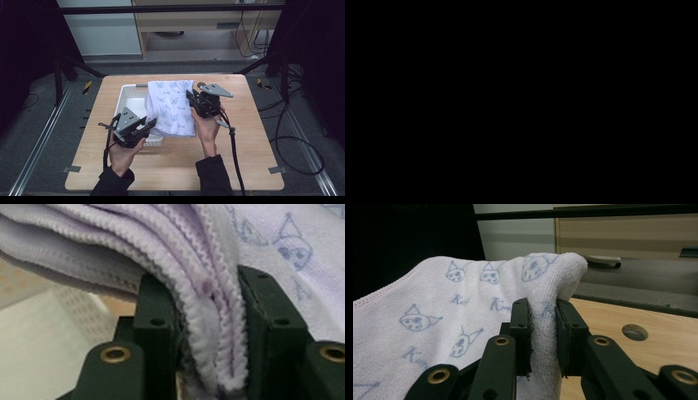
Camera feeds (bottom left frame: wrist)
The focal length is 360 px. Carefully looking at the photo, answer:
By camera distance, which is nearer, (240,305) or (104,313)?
(240,305)

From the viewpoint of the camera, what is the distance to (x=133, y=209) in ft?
0.33

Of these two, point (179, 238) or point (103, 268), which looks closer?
point (179, 238)

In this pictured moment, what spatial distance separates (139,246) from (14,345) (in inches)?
12.50

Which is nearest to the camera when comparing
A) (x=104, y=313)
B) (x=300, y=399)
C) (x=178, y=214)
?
(x=300, y=399)

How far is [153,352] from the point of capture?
78mm

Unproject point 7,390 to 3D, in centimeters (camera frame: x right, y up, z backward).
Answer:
(-15.0, -8.0, -33.3)

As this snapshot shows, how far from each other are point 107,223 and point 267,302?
0.05 metres

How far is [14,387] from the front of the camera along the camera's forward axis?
1.101ft

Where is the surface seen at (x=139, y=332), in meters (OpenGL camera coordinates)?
(-0.007, -0.006, -0.077)

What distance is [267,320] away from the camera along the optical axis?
7.9cm

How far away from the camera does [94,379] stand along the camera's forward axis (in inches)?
2.52

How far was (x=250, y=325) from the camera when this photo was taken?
8.9cm

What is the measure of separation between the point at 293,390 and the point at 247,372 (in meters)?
0.01

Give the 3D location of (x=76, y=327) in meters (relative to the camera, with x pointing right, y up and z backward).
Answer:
(-0.100, -0.025, -0.377)

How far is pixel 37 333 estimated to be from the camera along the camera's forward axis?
0.38m

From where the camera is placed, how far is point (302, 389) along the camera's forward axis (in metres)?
0.08

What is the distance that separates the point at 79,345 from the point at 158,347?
0.30 meters

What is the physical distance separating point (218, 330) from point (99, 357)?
34 mm

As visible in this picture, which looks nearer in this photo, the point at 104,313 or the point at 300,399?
the point at 300,399

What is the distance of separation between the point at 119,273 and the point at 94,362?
0.168 ft

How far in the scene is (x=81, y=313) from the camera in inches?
13.47

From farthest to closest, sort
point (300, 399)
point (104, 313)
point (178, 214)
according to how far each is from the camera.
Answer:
point (104, 313) → point (178, 214) → point (300, 399)
